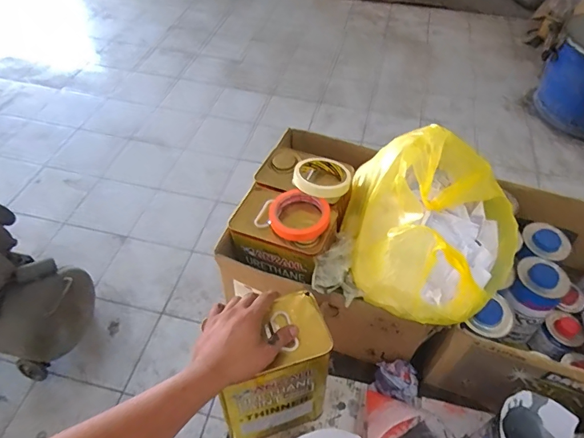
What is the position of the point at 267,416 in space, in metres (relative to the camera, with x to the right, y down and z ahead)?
(-0.037, 0.304, 0.666)

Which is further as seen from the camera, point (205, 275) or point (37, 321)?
point (205, 275)

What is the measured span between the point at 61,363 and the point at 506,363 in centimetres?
139.1

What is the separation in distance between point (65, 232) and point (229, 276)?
136.1 centimetres

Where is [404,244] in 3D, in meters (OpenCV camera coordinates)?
(0.159, 0.036, 0.602)

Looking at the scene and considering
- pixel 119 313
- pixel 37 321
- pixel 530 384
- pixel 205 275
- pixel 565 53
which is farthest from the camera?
pixel 565 53

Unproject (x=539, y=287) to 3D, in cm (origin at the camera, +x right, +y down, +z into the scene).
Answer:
(41.6, 11.5, 71.6)

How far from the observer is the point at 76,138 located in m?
2.212

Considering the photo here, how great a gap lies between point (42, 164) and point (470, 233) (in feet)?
6.593

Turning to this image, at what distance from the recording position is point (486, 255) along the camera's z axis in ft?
2.169

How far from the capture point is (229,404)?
1.945ft

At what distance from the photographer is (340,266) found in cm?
69.6

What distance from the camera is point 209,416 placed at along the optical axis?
139.3 cm

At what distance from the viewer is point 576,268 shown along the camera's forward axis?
91.2 cm

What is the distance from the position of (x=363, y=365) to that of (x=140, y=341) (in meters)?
1.006

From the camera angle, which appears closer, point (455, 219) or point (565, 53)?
point (455, 219)

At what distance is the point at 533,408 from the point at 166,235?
1557mm

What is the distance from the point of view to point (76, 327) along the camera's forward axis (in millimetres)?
1349

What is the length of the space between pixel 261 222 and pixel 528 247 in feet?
1.603

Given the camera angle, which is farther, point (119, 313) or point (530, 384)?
point (119, 313)

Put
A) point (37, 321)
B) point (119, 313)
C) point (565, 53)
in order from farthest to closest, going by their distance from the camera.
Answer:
1. point (565, 53)
2. point (119, 313)
3. point (37, 321)

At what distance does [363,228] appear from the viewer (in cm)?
71.9

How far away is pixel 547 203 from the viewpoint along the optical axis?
2.991 feet
